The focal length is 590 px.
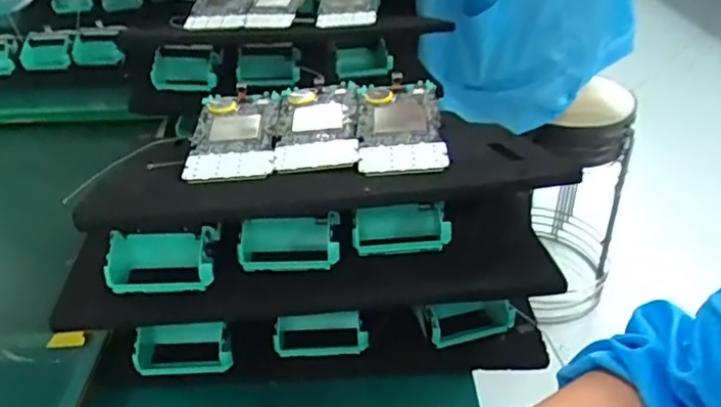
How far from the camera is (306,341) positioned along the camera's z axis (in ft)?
1.53

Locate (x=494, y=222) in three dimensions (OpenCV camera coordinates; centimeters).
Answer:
(10.3, 1.5, 45.6)

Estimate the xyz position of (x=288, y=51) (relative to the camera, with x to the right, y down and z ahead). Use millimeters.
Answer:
(-82, -173, 677)

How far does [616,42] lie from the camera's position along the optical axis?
1.21 meters

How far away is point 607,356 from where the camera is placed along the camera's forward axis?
0.39 metres

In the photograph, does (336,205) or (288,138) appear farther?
(288,138)

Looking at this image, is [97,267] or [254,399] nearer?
[97,267]

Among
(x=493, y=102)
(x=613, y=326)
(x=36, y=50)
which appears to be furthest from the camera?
(x=613, y=326)

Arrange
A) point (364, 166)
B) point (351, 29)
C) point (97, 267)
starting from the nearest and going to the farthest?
point (97, 267), point (364, 166), point (351, 29)

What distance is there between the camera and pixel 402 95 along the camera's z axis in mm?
519

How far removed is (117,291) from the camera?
1.304ft

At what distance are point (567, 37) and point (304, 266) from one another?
31.55 inches

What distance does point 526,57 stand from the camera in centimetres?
101.9

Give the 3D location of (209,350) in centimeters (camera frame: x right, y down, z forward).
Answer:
(-11.8, 11.4, 46.4)

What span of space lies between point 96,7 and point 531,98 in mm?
842

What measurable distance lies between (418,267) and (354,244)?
48 millimetres

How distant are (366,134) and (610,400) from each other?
25.5 centimetres

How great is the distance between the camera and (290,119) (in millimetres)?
504

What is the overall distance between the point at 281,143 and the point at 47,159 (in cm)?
54.4

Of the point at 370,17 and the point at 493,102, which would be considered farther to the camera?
the point at 493,102

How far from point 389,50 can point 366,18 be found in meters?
0.05

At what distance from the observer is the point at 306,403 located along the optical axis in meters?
0.46

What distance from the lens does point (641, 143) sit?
1475 mm
